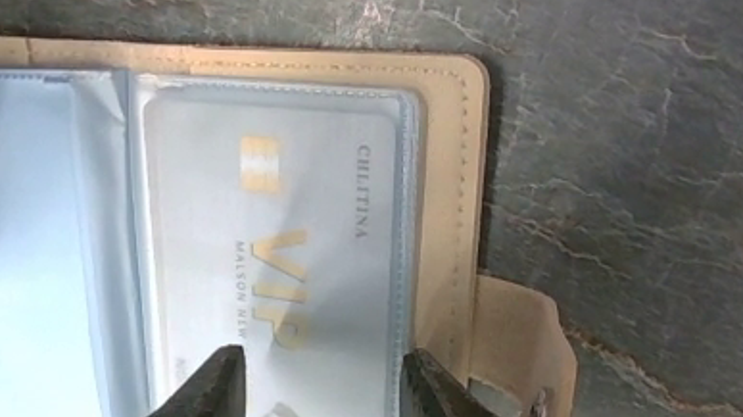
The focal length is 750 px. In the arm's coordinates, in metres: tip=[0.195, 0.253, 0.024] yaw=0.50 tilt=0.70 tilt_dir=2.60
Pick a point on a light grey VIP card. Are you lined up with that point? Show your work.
Light grey VIP card: pixel (281, 187)
Going straight down, the gripper lands at: (333, 353)
Gap right in the picture ≈ -0.010 m
Gap up in the picture ≈ 0.034 m
Picture right, in the arm's axes = (cos(yaw), sin(yaw)) = (cos(0.50), sin(0.50)) = (0.878, 0.479)
Picture up, in the arm's axes = (-sin(yaw), cos(yaw)) = (-0.479, 0.878)
Move = gap right × picture right + gap up × picture up = -0.010 × (0.878, 0.479) + 0.034 × (-0.479, 0.878) = (-0.025, 0.025) m
Target = tip + move = (0.195, 0.253) + (-0.025, 0.025) = (0.170, 0.278) m
Distance to move = √((-0.025)² + 0.025²) = 0.035 m
Lined up (within 0.02 m)? 0.035 ≥ 0.02, so no
